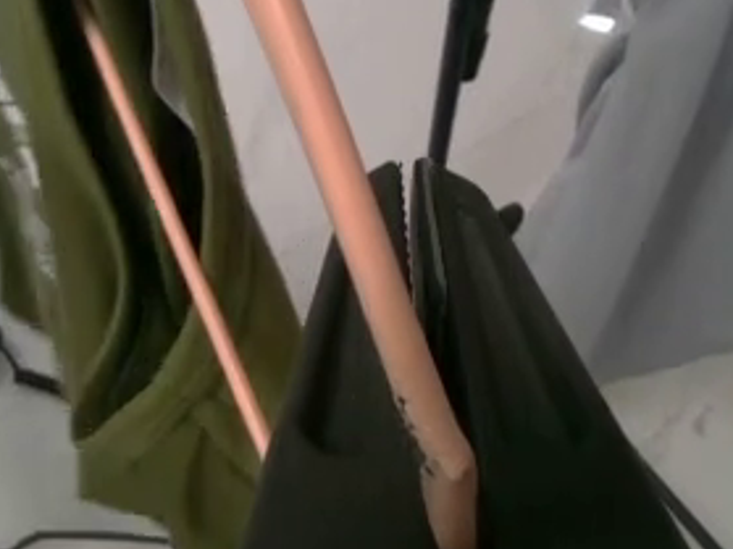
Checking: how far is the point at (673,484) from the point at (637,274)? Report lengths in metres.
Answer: 0.666 m
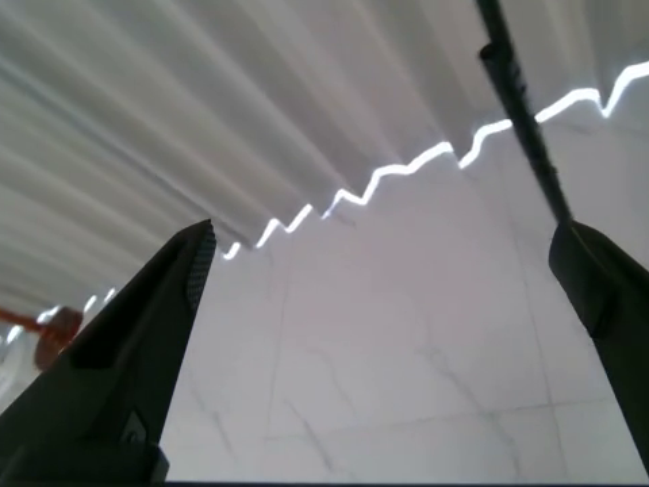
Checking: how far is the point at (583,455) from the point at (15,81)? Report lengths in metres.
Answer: 1.649 m
